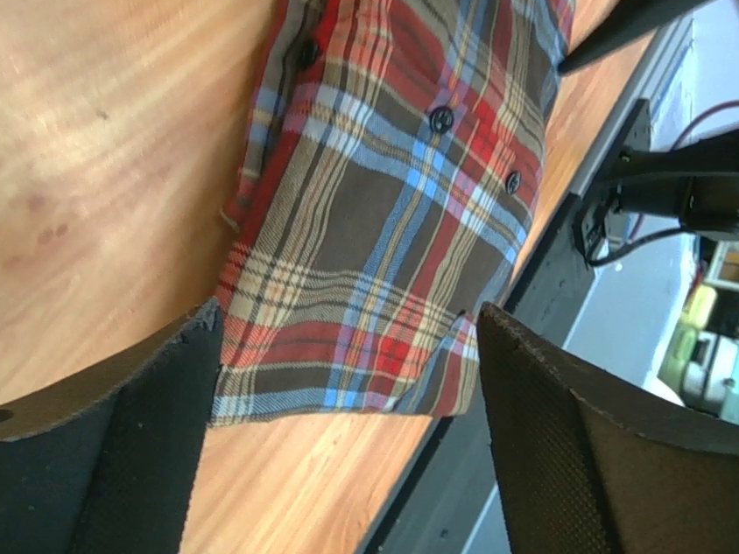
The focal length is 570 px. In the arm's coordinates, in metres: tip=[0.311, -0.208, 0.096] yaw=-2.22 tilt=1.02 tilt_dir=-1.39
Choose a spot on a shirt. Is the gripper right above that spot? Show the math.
Shirt: pixel (402, 174)
Spot straight below the gripper: (172, 262)
Error right in the picture ≈ 0.090 m
Error up in the picture ≈ 0.030 m
Picture right, in the arm's axes = (cos(yaw), sin(yaw)) = (cos(-2.22), sin(-2.22)) = (-0.605, -0.797)
Picture up, in the arm's axes = (-sin(yaw), cos(yaw)) = (0.797, -0.605)
Move = error right × picture right + error up × picture up = 0.090 × (-0.605, -0.797) + 0.030 × (0.797, -0.605) = (-0.031, -0.090) m
New position = tip + move = (0.311, -0.208) + (-0.031, -0.090) = (0.280, -0.298) m
Length of the move = √((-0.031)² + (-0.090)²) = 0.095 m
Lined up (within 0.02 m)? 0.095 ≥ 0.02, so no
